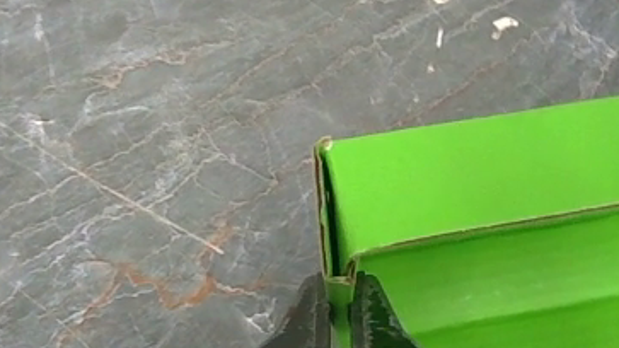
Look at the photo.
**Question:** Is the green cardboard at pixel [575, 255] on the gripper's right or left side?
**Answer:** With respect to the fingers, the green cardboard at pixel [575, 255] is located on the right.

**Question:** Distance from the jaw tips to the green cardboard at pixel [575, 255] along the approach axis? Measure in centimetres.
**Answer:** The forward offset of the green cardboard at pixel [575, 255] from the gripper's fingertips along the gripper's pointing direction is 3.0 cm.

